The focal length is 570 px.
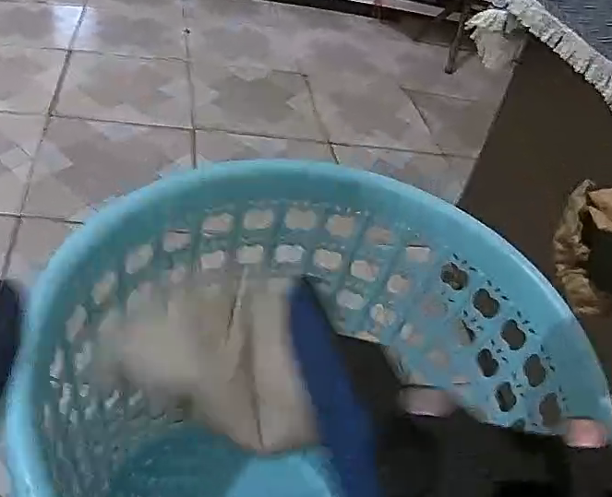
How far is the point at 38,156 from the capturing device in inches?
38.18

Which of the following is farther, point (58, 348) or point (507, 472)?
point (58, 348)

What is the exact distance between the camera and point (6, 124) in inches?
39.78

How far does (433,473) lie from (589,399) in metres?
0.204

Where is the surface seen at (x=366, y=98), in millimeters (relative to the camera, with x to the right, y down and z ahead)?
(168, -383, 1458)

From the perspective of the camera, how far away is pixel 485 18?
70.4 cm

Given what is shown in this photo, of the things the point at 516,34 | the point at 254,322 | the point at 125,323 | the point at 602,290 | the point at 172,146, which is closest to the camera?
the point at 602,290

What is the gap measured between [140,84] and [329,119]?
1.479 feet

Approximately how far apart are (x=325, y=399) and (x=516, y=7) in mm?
691

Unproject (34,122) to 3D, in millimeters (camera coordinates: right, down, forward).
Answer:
(-544, -251, 1041)

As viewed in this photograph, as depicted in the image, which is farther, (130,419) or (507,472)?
(130,419)

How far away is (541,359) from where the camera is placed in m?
0.270

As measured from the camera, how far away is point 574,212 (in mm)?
191

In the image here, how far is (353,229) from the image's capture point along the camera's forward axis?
0.311 meters

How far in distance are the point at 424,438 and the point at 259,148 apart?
3.668ft

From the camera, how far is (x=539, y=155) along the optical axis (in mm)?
729

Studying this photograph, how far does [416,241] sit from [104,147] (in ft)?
2.892

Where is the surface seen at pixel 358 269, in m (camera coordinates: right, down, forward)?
(0.031, 0.013, 0.330)

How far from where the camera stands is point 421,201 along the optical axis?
0.297 meters

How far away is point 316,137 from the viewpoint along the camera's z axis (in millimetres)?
1258

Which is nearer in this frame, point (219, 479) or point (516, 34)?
point (219, 479)

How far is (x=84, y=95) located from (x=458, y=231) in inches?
42.31

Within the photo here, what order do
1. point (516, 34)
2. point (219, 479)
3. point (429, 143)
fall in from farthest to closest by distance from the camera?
1. point (429, 143)
2. point (516, 34)
3. point (219, 479)
